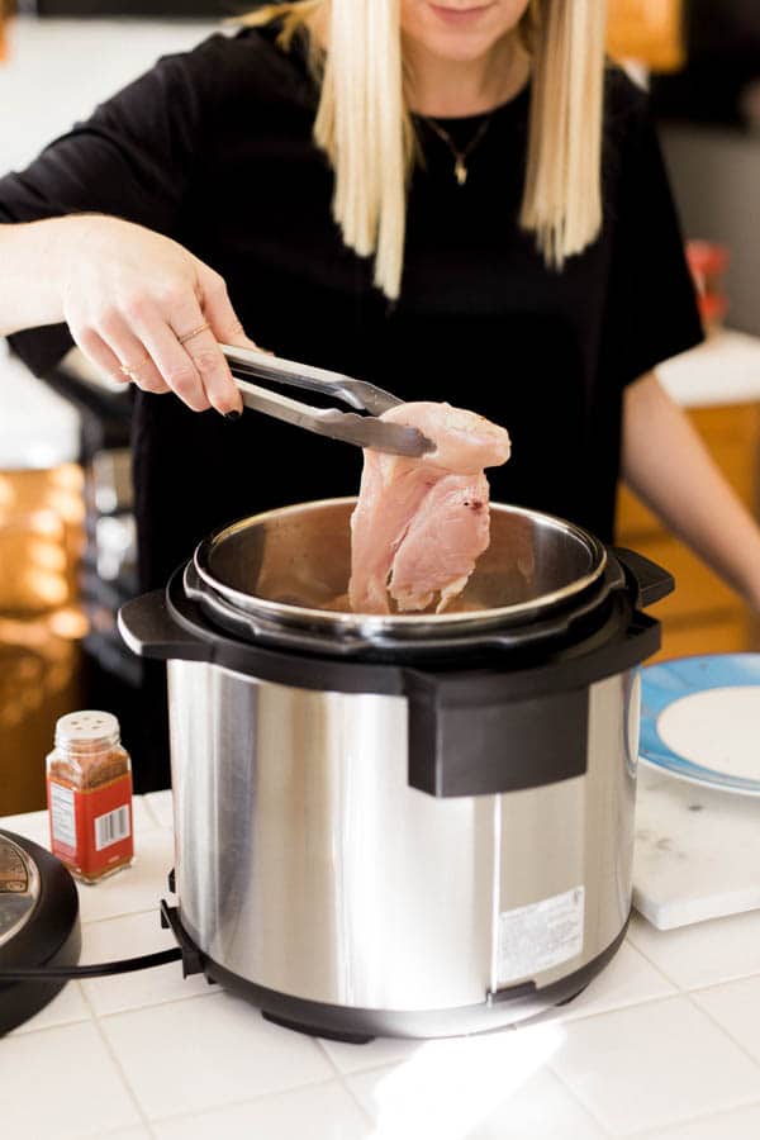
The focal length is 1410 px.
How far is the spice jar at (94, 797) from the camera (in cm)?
97.6
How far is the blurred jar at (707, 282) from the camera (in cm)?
295.1
